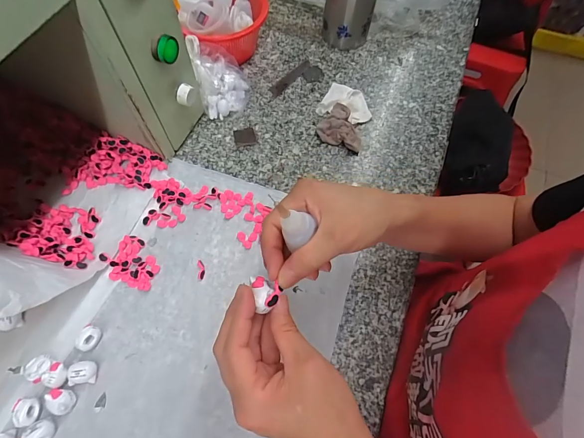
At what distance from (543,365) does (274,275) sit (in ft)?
0.55

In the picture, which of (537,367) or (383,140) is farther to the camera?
(383,140)

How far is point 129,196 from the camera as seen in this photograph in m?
0.41

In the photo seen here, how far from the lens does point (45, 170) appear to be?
0.42 metres

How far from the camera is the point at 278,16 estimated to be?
0.60 metres

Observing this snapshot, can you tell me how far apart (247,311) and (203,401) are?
0.18 metres

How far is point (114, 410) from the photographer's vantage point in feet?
1.08

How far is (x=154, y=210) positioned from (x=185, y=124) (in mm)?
132

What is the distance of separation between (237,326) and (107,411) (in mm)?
224

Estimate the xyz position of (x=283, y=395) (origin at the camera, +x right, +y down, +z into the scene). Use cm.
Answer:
(-0.5, 10.9, 20.2)

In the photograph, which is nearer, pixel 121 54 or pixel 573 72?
pixel 121 54

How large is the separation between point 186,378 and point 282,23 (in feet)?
1.92

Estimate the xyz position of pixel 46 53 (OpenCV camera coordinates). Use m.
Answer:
(-0.309, -0.209, 0.411)

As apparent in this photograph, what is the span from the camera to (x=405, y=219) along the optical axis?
0.27m

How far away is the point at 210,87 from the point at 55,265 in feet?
0.93

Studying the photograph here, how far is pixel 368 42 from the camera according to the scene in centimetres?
57.4

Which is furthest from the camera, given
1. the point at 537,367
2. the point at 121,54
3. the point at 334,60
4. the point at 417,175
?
the point at 334,60

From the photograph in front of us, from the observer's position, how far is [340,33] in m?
0.54

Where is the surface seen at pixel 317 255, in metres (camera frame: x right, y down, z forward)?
(0.018, 0.026, 0.235)

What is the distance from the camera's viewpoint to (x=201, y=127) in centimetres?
48.8

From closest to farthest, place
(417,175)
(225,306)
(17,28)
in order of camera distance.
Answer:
1. (17,28)
2. (225,306)
3. (417,175)

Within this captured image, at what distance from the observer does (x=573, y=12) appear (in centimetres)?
155.0
